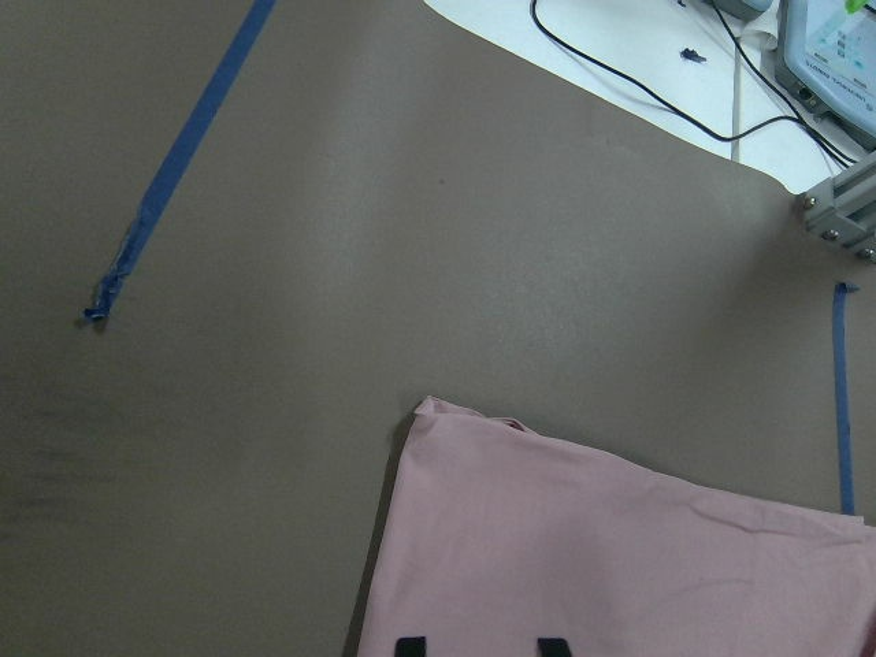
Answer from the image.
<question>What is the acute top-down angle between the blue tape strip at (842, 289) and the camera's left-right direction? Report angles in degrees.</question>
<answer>74 degrees.</answer>
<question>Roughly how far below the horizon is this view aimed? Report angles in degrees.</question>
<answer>60 degrees.</answer>
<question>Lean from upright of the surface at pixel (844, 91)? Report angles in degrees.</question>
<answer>89 degrees.</answer>
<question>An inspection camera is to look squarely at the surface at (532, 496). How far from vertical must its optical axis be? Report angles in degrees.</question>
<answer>1 degree.</answer>
